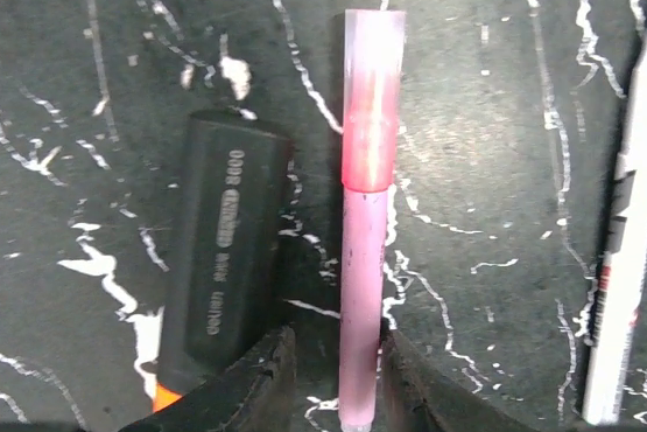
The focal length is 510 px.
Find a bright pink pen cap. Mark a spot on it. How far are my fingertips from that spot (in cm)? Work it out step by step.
Where the fingertips would meet: pixel (336, 337), depth ≈ 14.9 cm
Bright pink pen cap: pixel (375, 27), depth ≈ 10.6 cm
Ahead = object depth - fingertip depth = 10.6 - 14.9 = -4.3 cm
Right of the fingertips ≈ 0.9 cm
Down from the fingertips ≈ -7.0 cm
Distance = √(ahead² + right² + down²) = √((-4.3)² + 0.9² + (-7.0)²) = 8.3 cm
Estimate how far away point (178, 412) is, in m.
0.084
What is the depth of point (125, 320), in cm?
14.2
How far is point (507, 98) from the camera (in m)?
0.124
